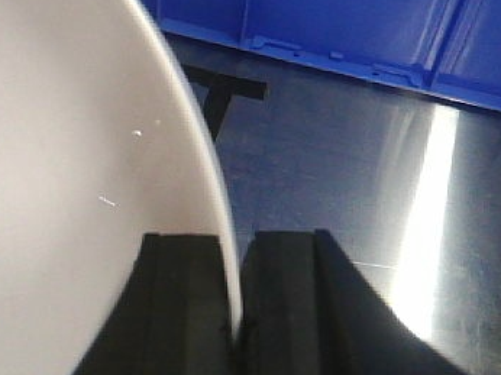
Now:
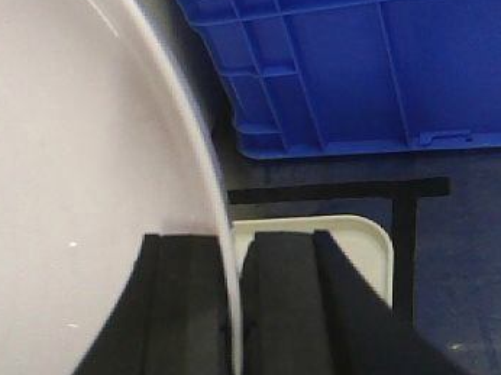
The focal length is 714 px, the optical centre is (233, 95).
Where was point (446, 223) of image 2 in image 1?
[251, 124]
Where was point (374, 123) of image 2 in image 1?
[215, 12]
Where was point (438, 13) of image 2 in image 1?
out of view
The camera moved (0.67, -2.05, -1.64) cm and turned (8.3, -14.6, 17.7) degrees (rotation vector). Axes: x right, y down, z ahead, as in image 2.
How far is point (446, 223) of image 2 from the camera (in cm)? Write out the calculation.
Match in image 1: (251, 124)
Lens distortion: small
Without the rotation = (251, 124) rotated by (-8.3, 14.6, -17.7) degrees = (463, 195)
Shift in y = 195 − 223 = -28 px
Pixels from centre = 195 − 95 = 100 px
Depth = (focal length × move down − pixels from centre × move ahead) ÷ shift = (714 × (-2.05) − 100 × (-1.64)) ÷ (-28) = (-1463.7 − (-164)) ÷ (-28) = -1299.7 ÷ (-28) = 46.4 cm
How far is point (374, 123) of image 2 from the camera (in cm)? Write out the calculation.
Match in image 1: (215, 12)
Lens distortion: small
Without the rotation = (215, 12) rotated by (-8.3, 14.6, -17.7) degrees = (388, 95)
Shift in y = 95 − 123 = -28 px
Pixels from centre = 95 − 95 = 0 px
Depth = (focal length × move down − pixels from centre × move ahead) ÷ shift = (714 × (-2.05) − 0 × (-1.64)) ÷ (-28) = (-1463.7 − 0) ÷ (-28) = -1463.7 ÷ (-28) = 52.3 cm
